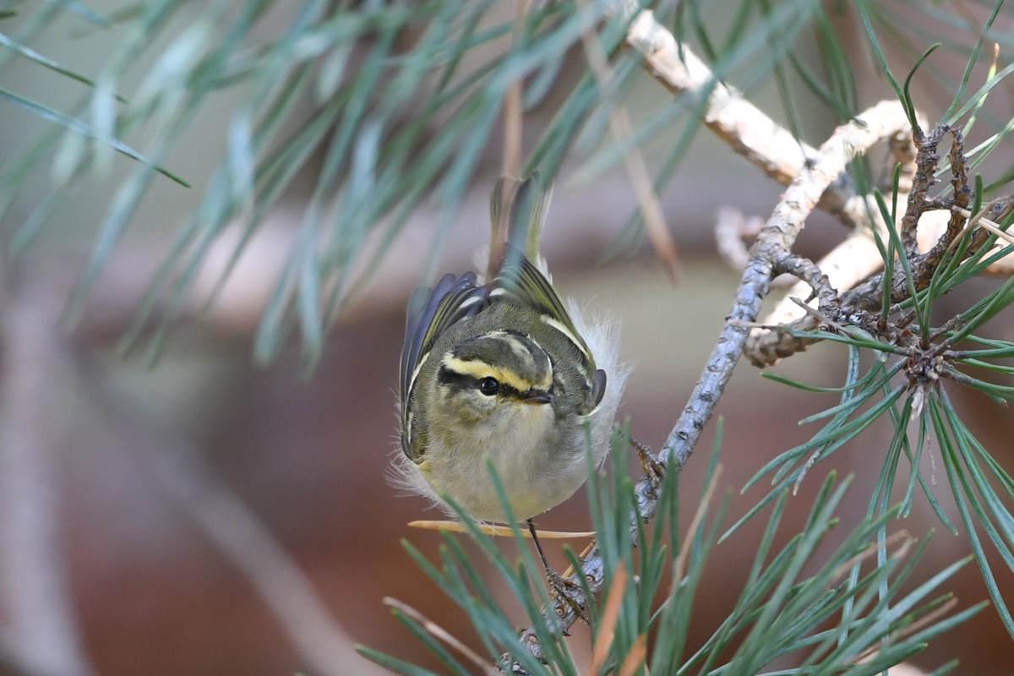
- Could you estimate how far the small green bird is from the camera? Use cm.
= 21.0
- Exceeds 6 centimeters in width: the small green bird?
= No
